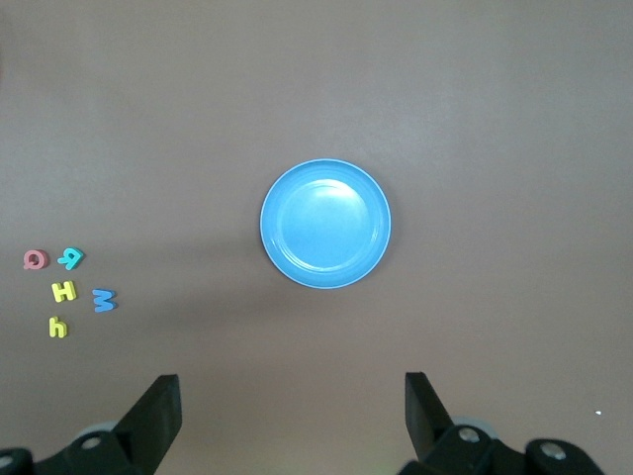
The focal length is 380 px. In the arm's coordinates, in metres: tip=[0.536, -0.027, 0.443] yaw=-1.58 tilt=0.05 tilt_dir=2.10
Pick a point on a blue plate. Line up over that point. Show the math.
Blue plate: at (325, 223)
Where the gripper would land: (320, 237)
Offset right in the picture ≈ 0.008 m
Offset up in the picture ≈ 0.022 m
Picture right, in the arm's axes = (cos(yaw), sin(yaw)) = (cos(-1.58), sin(-1.58)) = (-0.009, -1.000)
Picture up, in the arm's axes = (-sin(yaw), cos(yaw)) = (1.000, -0.009)
Move = offset right × picture right + offset up × picture up = 0.008 × (-0.009, -1.000) + 0.022 × (1.000, -0.009) = (0.022, -0.008) m
New position = tip + move = (0.536, -0.027) + (0.022, -0.008) = (0.558, -0.035) m
Distance to move = √(0.022² + (-0.008)²) = 0.023 m
Lined up to begin with (within 0.02 m)? 0.023 ≥ 0.02, so no
